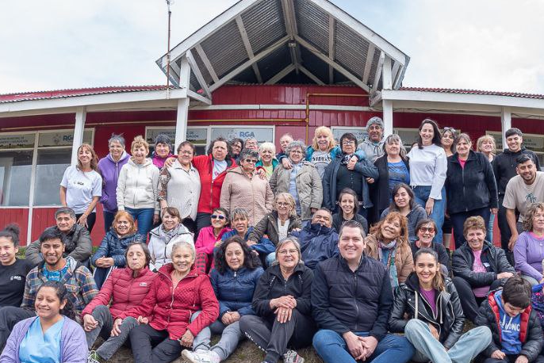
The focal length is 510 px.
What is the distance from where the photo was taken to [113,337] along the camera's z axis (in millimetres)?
4507

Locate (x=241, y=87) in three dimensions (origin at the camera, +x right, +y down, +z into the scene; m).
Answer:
(-0.63, -2.01, 11.61)

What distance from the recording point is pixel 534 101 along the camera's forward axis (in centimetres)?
963

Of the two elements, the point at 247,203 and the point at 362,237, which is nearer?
the point at 362,237

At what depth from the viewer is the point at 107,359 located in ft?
14.7

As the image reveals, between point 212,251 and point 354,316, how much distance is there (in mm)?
1889

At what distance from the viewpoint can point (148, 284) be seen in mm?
4750

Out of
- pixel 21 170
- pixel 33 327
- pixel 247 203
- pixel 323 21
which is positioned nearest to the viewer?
pixel 33 327

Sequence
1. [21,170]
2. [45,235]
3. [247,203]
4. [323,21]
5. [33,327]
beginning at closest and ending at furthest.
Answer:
[33,327]
[45,235]
[247,203]
[323,21]
[21,170]

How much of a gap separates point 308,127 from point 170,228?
6.27 m

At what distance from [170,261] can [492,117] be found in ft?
28.8

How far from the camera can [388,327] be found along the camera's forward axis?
13.5 ft

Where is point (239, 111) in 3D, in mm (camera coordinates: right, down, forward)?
(-661, -1491, 11516)

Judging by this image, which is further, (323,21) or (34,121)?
(34,121)

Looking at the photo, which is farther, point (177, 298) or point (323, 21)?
point (323, 21)

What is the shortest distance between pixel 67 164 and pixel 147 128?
6.75 feet

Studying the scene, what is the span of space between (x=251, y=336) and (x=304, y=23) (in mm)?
7908

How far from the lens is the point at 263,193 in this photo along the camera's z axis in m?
5.96

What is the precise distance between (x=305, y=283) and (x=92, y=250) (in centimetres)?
247

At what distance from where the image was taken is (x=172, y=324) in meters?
4.52

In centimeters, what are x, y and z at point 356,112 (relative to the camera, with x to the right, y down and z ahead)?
(184, -146, 1119)

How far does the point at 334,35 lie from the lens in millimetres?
10409

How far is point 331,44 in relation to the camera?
35.0 feet
